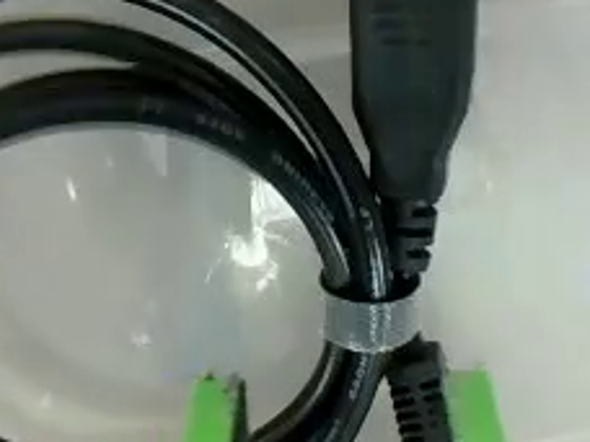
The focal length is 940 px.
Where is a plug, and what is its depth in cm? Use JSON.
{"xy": [410, 1], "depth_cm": 15.8}
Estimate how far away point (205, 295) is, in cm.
21.3
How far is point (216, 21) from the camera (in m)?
0.16
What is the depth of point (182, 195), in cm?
20.2
